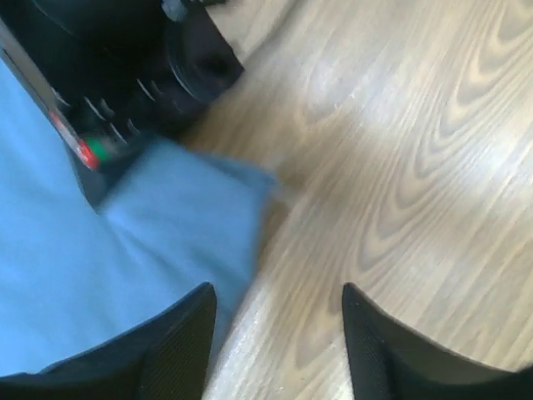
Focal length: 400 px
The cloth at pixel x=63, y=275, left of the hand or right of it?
For the cloth at pixel x=63, y=275, it's left.
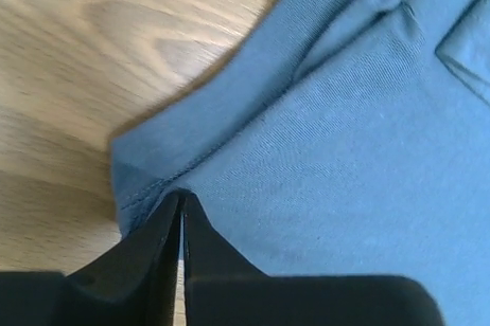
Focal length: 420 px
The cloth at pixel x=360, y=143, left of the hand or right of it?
For the cloth at pixel x=360, y=143, it's right.
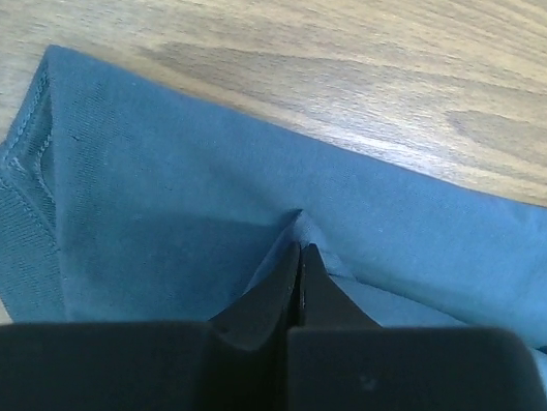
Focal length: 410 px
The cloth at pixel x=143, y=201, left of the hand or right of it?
For the cloth at pixel x=143, y=201, it's left.
